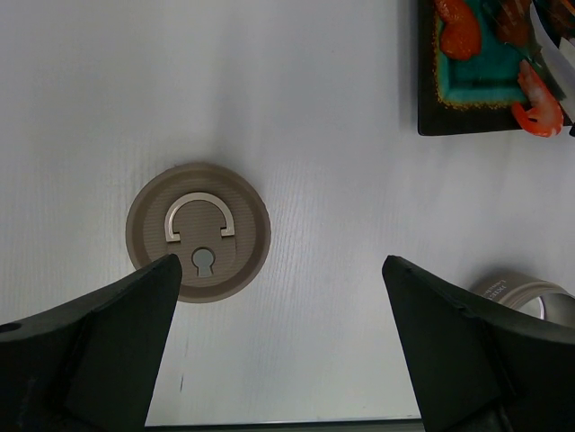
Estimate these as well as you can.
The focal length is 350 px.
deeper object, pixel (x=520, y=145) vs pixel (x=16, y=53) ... pixel (x=520, y=145)
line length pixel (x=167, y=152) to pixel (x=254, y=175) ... 0.073m
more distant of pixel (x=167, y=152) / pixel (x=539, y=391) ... pixel (x=167, y=152)
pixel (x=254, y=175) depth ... 0.301m
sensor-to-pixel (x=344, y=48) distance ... 0.299m
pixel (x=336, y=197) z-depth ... 0.319m
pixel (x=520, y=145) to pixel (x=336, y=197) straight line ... 0.200m
